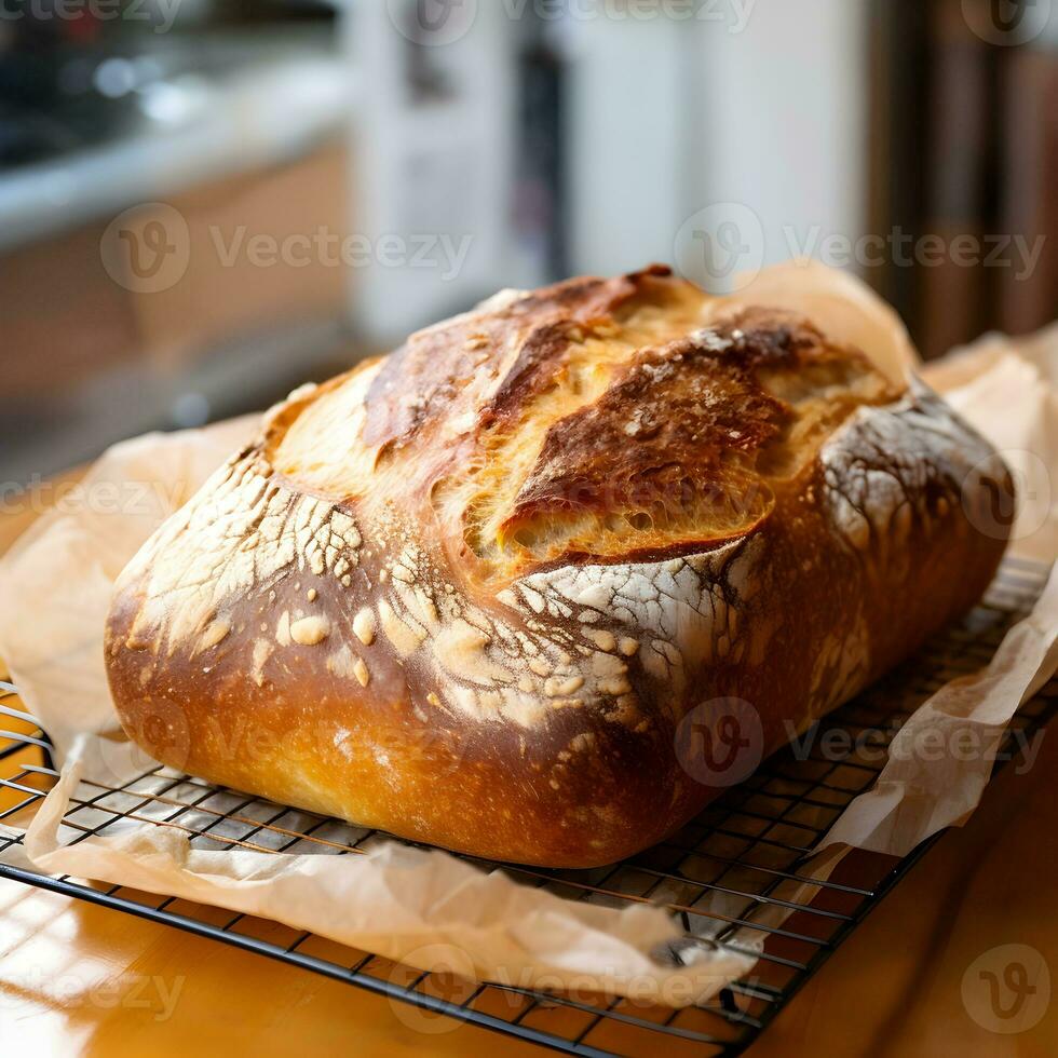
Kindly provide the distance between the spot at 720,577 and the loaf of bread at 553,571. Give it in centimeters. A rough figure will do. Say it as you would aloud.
four centimetres
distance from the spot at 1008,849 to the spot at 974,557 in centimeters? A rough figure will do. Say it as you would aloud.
nine centimetres
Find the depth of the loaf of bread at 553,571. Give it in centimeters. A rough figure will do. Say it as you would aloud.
fifty centimetres
